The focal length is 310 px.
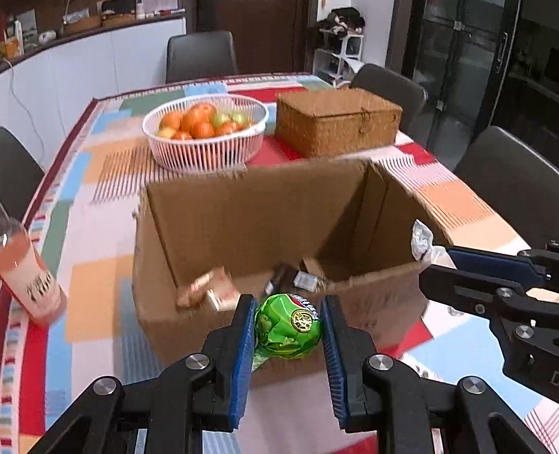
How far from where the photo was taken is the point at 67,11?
1325 mm

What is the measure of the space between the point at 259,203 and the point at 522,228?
58.2cm

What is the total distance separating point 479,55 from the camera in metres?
1.170

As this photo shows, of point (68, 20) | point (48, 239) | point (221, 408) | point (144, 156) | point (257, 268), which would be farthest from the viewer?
point (68, 20)

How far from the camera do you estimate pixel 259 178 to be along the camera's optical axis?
0.953 feet

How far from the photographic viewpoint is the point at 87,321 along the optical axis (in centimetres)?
31.4

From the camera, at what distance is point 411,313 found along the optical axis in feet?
0.815

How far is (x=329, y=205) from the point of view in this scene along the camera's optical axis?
0.335m

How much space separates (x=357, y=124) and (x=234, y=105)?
0.289m

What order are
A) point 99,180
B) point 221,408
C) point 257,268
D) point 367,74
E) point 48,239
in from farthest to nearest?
point 367,74 > point 99,180 > point 48,239 > point 257,268 > point 221,408

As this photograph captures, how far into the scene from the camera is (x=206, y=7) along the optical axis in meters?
1.835

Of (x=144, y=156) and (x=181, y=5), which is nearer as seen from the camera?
(x=144, y=156)

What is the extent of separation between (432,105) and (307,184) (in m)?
1.751

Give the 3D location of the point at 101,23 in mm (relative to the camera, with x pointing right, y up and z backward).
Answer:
(-1120, 1263, -1390)

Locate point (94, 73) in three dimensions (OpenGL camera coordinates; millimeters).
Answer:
(-1138, 932, -1487)

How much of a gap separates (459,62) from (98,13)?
2244mm

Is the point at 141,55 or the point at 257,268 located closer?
the point at 257,268

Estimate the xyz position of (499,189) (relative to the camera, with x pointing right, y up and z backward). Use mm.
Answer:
(500, 86, -579)

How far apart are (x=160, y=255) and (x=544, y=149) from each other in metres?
3.275

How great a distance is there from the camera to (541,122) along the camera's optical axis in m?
2.066

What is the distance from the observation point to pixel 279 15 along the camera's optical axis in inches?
80.57

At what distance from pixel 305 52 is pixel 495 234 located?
2223 millimetres

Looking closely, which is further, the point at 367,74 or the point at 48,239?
the point at 367,74
